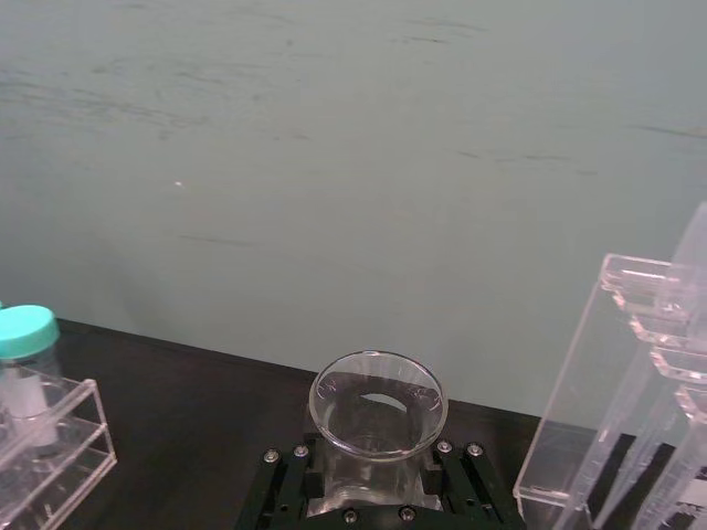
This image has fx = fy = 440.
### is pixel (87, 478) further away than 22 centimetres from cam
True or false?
True.

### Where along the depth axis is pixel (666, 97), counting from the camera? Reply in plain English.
Looking through the camera, pixel (666, 97) is about 47.1 centimetres away.

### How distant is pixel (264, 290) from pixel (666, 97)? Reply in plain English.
distance from pixel (666, 97) to pixel (264, 290) is roughly 58.6 centimetres

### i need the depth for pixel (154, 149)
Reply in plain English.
From the lens, pixel (154, 149) is about 63.1 centimetres away.

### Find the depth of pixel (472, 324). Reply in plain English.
The distance from the camera to pixel (472, 324) is 65.2 centimetres.

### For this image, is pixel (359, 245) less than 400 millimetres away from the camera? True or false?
False.

